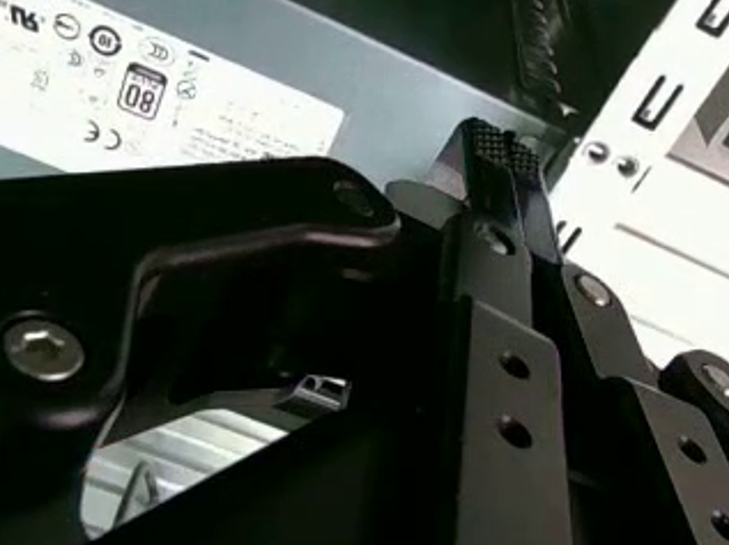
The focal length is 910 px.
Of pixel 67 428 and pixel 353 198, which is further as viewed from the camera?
pixel 353 198

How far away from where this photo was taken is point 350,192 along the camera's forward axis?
0.12m

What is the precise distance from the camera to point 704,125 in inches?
12.86

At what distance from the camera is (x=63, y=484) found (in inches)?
2.94

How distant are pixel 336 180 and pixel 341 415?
38 millimetres

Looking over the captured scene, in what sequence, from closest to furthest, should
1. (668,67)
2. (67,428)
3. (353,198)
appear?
1. (67,428)
2. (353,198)
3. (668,67)

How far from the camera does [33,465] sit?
71 millimetres

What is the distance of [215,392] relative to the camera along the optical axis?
104 millimetres

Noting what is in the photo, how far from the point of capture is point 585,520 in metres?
0.09

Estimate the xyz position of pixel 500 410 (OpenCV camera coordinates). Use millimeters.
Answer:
(13, 13, 85)

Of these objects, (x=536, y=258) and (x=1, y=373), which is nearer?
(x=1, y=373)

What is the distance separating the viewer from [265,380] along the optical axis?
10.8 cm

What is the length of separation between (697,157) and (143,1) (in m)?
0.26

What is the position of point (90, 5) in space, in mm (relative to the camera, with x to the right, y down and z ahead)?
(-57, -55, 191)

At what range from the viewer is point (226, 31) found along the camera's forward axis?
191 mm

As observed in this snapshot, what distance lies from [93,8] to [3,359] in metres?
0.14

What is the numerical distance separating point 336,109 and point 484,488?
13.7cm

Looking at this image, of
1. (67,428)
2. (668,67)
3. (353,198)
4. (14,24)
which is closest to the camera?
(67,428)

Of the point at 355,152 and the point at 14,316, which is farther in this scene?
the point at 355,152

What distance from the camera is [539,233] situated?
138mm

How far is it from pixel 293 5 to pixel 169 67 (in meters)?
0.03

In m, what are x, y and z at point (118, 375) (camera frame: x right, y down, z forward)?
(-0.020, 0.008, 0.075)
